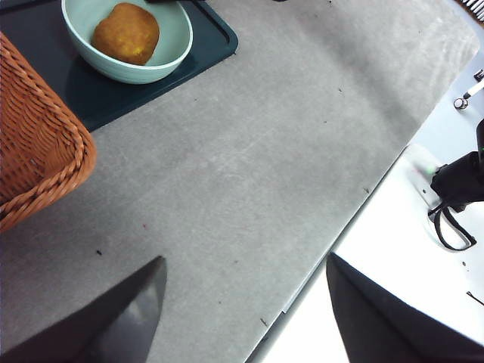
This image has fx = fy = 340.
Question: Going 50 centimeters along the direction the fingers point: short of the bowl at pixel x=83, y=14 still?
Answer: no

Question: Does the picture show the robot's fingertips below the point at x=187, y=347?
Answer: no

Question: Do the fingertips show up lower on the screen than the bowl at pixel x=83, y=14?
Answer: yes

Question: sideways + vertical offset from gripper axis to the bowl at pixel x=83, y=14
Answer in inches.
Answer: left 6.5 inches and up 4.2 inches

